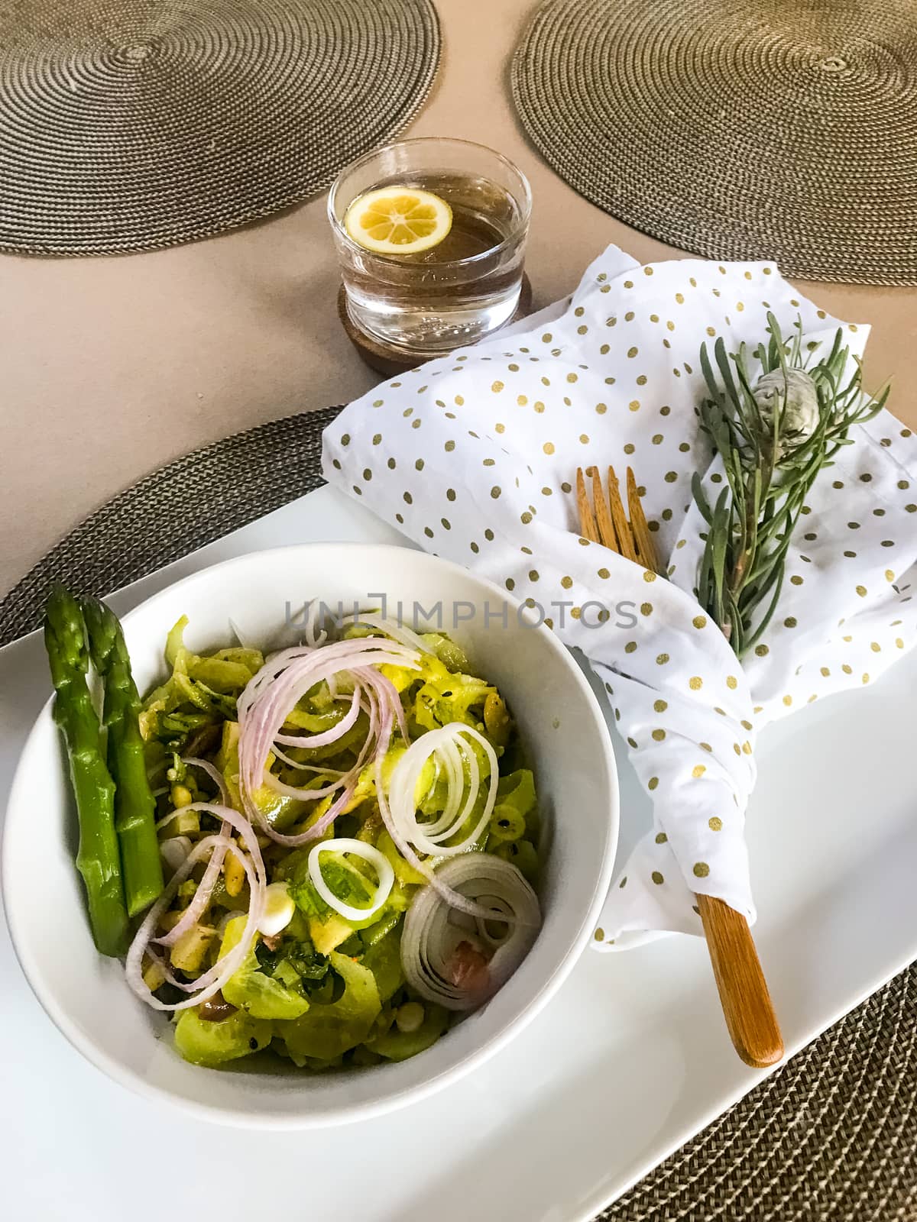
[INFO] range to the wooden fork at (713,912): 0.337 meters
[INFO] range to the clear drinking glass at (448,268): 0.469 meters
[INFO] range to the white onion ring at (448,934): 0.347 meters
[INFO] range to the asparagus spear at (85,769): 0.336 meters
[INFO] range to the sliced red onion ring at (286,694): 0.364 meters
[INFO] range to the wooden coaster at (396,356): 0.491 meters
